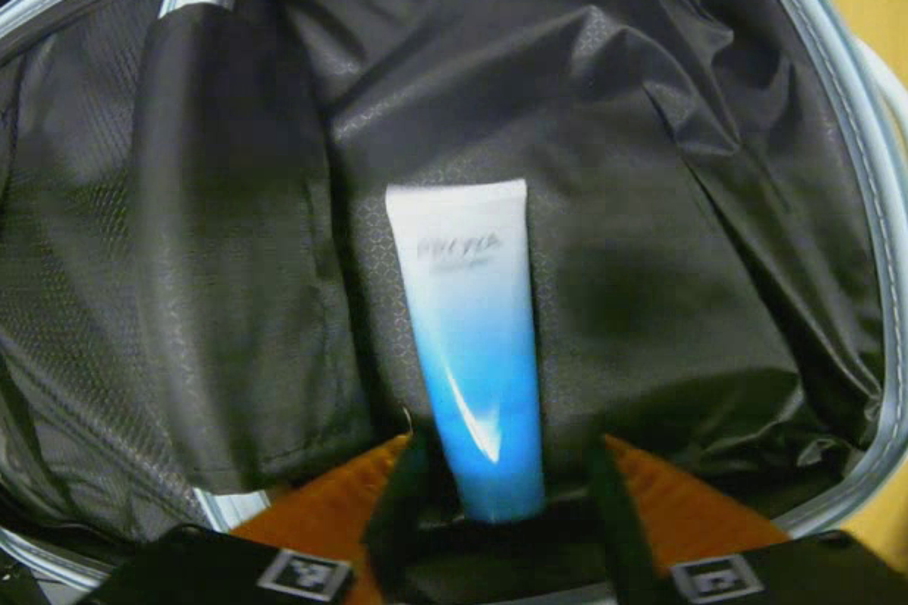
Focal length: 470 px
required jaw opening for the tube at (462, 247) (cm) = 3.6
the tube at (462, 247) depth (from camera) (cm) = 14.7
